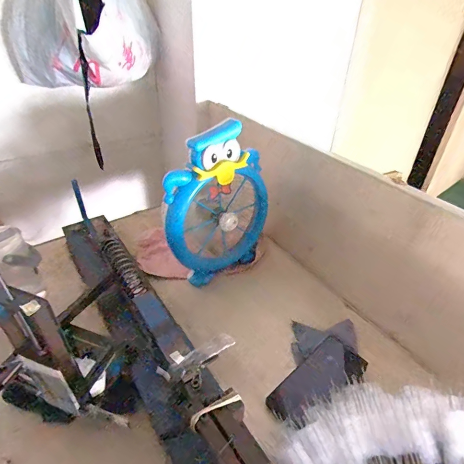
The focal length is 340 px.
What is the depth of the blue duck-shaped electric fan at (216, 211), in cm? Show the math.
Edges: (208, 129), (208, 282)
Physical size ≈ 30.1 cm
Size in pixels = 282 − 129 = 153 px
Distance from the camera = focal length × physical size / size in pixels = 340 × 30.1 / 153 = 66.9 cm
